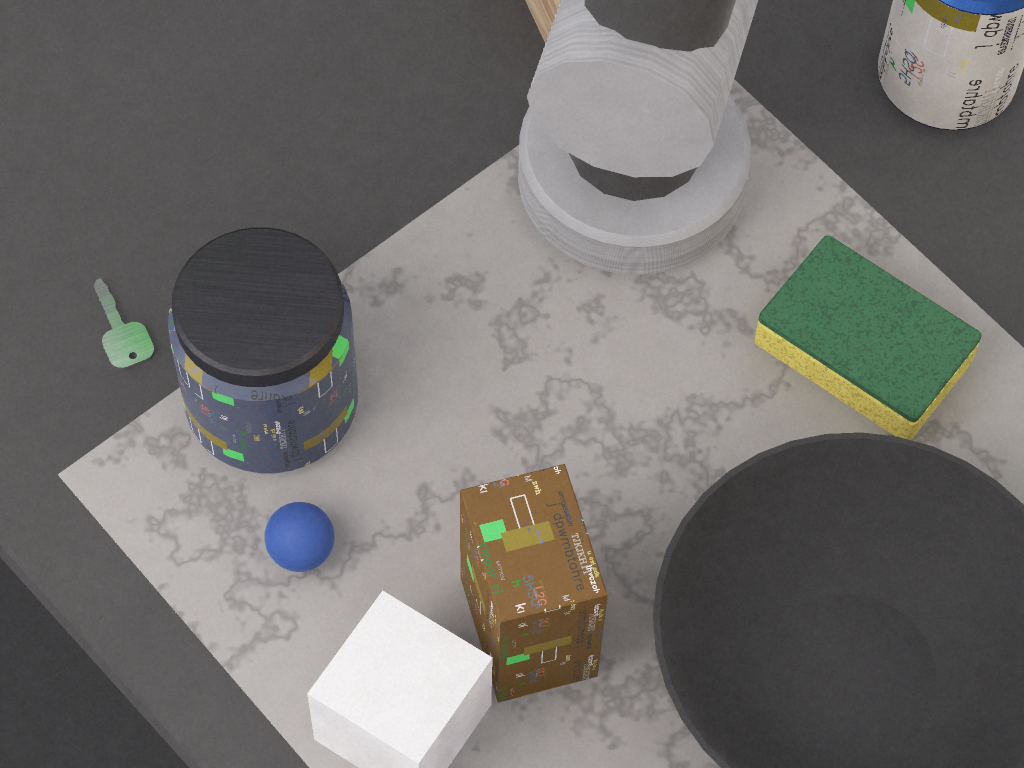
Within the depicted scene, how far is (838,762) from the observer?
1.157 metres

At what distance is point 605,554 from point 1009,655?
195mm

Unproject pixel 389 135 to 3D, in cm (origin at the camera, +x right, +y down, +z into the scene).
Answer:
(-6.4, -13.0, 132.0)

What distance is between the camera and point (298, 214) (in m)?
1.296

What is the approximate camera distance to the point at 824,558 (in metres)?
1.199

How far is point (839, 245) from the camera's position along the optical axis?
49.57 inches

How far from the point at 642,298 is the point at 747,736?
0.794 feet

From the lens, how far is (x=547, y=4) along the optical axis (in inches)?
51.88

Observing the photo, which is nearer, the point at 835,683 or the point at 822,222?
the point at 835,683

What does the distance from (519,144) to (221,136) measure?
16.0 cm

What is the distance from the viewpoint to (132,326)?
49.61 inches

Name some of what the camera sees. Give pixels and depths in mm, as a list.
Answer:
- block [400, 691]: 1113 mm
- sponge [867, 338]: 1234 mm

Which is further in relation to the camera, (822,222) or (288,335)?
(822,222)

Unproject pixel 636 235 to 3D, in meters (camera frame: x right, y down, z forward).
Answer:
(0.062, -0.074, 1.252)

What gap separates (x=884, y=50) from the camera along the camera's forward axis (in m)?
1.318

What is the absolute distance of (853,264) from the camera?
1.254 metres

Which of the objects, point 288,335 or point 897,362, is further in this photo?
point 897,362

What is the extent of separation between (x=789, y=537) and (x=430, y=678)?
7.60 inches
